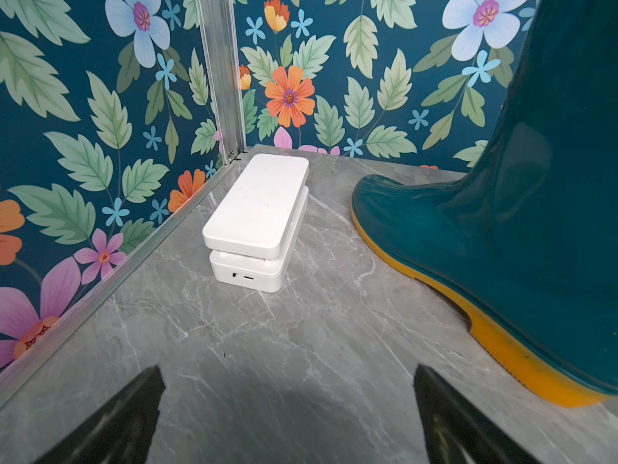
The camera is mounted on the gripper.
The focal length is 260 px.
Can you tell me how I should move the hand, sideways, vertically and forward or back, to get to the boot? 14.8 centimeters to the right, then 1.5 centimeters up, then 7.2 centimeters forward
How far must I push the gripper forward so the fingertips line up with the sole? Approx. 4.7 centimeters
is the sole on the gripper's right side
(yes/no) Yes
